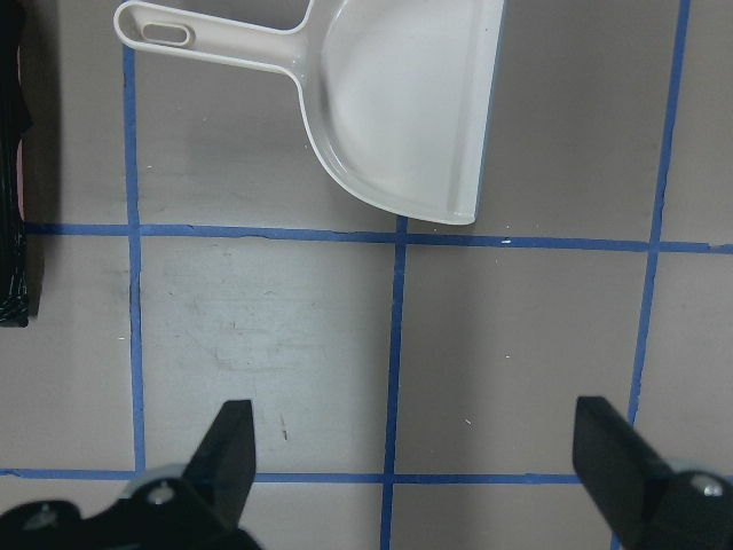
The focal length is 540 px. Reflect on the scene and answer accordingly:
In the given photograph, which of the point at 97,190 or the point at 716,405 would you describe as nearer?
the point at 97,190

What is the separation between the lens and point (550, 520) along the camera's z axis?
1.787 ft

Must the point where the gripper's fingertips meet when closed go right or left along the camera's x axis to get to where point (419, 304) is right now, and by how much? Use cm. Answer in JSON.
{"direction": "right", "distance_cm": 3.0}

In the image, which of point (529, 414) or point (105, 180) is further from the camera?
point (529, 414)

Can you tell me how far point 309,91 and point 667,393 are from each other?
44.5 cm

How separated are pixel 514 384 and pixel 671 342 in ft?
0.522

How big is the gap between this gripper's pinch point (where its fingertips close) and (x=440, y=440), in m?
0.389

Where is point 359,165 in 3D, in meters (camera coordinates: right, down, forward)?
(-0.015, -0.095, 0.473)

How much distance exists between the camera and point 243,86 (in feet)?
1.511

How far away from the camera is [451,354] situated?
51.0 cm

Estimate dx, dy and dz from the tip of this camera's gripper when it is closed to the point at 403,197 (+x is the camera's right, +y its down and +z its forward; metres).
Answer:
(0.014, -0.106, 0.320)

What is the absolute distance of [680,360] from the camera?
52.4 centimetres

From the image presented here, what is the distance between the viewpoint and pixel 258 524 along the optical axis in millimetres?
527

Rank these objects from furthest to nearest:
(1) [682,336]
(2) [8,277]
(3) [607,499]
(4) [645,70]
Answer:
(1) [682,336] → (4) [645,70] → (2) [8,277] → (3) [607,499]

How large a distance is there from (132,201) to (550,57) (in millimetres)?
389

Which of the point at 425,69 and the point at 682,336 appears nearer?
the point at 425,69

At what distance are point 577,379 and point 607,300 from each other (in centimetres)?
8.2

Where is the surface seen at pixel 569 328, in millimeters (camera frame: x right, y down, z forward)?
(186, 52, 512)

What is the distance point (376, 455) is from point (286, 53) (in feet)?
1.213

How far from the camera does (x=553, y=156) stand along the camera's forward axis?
0.485 metres

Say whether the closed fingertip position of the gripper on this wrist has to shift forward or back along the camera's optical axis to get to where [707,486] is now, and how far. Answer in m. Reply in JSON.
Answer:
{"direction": "back", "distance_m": 0.064}

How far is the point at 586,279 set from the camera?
1.659 ft

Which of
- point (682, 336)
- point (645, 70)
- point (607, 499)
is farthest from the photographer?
point (682, 336)

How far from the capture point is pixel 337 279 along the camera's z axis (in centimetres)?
49.2

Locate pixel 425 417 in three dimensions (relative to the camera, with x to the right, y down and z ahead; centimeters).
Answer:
(4.8, 14.0, 51.9)

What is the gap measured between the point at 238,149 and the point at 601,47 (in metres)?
0.332

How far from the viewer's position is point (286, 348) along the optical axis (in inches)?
19.68
